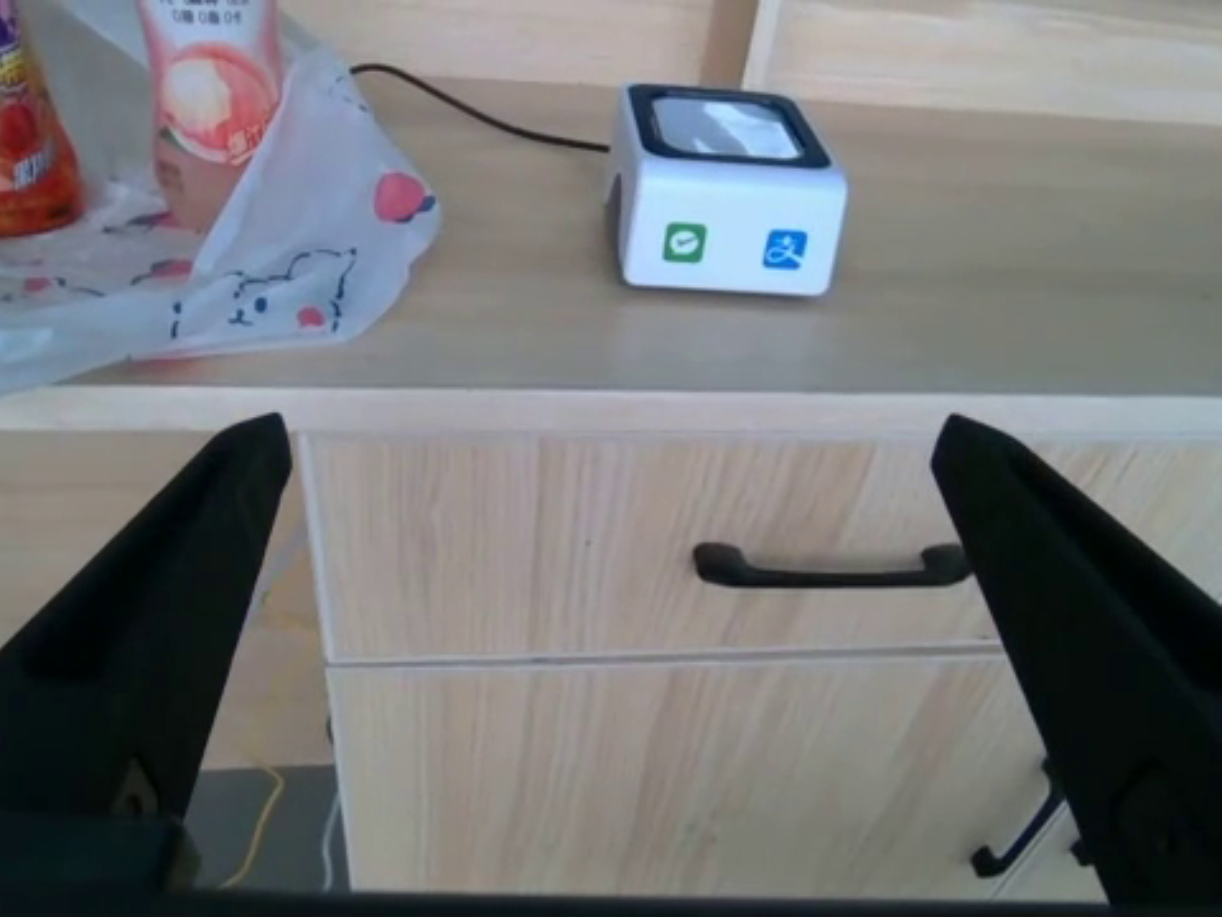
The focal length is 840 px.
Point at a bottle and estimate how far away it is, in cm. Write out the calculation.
Location: (210, 39)
Edge pixels: (157, 117), (279, 104)
Size in the image = sqrt((279 - 157)^2 + (117 - 104)^2) = 123 px
Physical size: about 5.2 cm
Depth = focal length * physical size / size in the image = 840 * 5.2 / 123 = 35.5 cm
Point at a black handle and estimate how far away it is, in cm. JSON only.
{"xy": [724, 569], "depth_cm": 36.4}
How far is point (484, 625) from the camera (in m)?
0.388
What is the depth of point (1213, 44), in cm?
75.0
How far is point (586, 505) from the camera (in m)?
0.350
